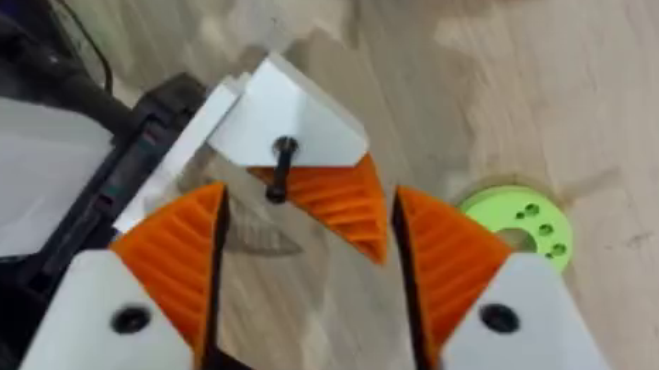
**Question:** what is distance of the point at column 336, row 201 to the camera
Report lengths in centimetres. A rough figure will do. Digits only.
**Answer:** 22

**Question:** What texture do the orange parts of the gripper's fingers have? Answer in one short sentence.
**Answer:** They have a row of raised ridges.

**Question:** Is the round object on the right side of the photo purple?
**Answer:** No, it's bright green.

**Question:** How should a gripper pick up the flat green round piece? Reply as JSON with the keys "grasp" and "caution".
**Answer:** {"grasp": "Close the fingers on opposite sides of its outer rim", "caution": "Keep it level and don't push the fingertips into its holes"}

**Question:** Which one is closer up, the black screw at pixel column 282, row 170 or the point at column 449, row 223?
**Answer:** point at column 449, row 223

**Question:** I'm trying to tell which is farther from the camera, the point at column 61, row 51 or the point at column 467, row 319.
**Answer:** point at column 61, row 51

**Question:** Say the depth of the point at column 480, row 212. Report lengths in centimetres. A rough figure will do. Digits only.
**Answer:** 38

